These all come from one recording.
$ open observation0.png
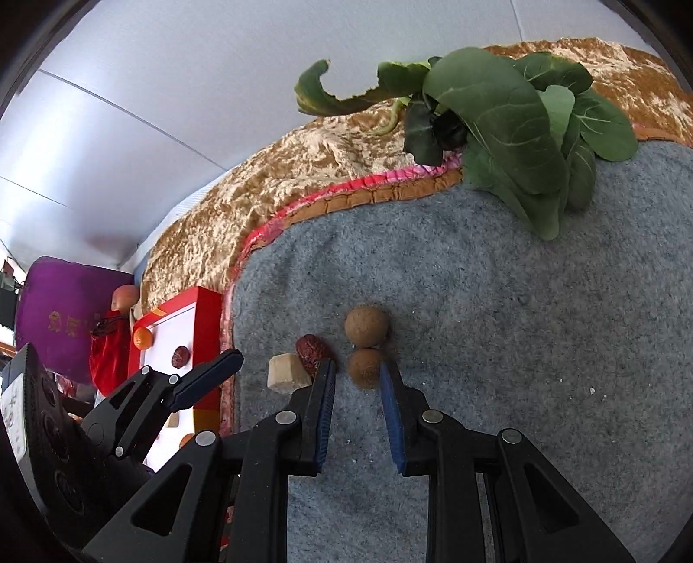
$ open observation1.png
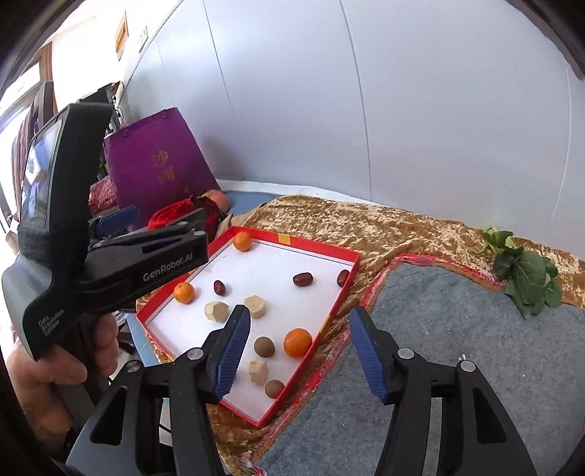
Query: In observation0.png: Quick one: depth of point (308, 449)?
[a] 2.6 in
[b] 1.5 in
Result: [a] 2.6 in
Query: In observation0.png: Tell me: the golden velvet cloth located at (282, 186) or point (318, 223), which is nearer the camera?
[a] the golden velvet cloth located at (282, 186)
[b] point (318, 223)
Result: [b] point (318, 223)
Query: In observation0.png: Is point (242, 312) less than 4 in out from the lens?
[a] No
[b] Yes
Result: [a] No
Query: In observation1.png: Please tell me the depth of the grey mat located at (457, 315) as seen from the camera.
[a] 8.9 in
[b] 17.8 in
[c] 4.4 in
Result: [a] 8.9 in
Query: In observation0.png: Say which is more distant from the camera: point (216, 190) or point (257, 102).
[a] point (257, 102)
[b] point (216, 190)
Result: [b] point (216, 190)
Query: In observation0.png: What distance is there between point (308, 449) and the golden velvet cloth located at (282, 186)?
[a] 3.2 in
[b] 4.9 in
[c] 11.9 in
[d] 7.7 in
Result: [d] 7.7 in
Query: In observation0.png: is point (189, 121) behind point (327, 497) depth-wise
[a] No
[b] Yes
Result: [b] Yes
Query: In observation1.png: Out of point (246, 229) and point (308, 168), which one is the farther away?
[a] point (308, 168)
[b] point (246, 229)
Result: [a] point (308, 168)
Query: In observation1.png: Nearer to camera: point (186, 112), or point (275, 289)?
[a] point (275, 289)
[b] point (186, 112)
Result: [a] point (275, 289)
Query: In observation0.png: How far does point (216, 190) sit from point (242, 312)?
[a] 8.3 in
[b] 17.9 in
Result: [a] 8.3 in
